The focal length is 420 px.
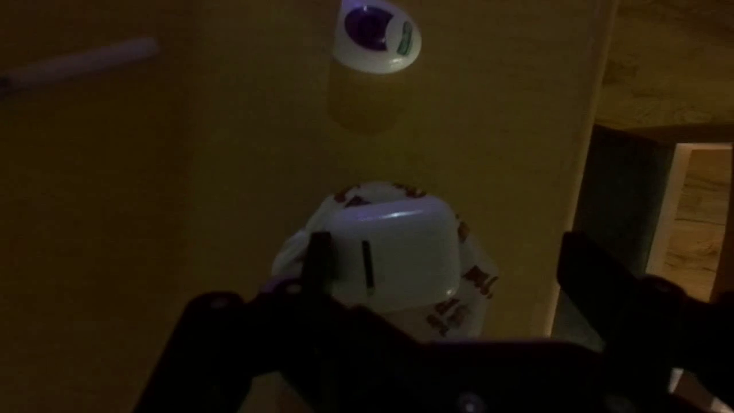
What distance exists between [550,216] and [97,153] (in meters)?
0.279

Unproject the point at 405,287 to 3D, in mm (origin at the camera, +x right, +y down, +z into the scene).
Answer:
(14, 32, 167)

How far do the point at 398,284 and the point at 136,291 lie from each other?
169mm

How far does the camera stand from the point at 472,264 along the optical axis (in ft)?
0.608

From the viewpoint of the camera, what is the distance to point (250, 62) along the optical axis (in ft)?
0.798

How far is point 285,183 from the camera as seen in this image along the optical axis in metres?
0.253

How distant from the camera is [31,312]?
0.238m

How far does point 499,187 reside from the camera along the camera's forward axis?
27.5cm

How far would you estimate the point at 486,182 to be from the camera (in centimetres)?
27.3

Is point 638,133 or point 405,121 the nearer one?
point 405,121

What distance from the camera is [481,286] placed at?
188 millimetres

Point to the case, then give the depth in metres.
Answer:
[401, 253], 0.165 metres

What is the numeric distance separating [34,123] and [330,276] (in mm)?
198

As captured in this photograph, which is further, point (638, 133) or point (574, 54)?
point (638, 133)

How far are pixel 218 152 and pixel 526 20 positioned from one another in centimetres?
20.7

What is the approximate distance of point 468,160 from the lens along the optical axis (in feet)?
0.885

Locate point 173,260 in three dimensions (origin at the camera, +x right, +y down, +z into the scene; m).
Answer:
(-0.115, 0.031, 0.247)

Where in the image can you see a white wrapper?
(473, 299)

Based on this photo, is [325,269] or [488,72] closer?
[325,269]
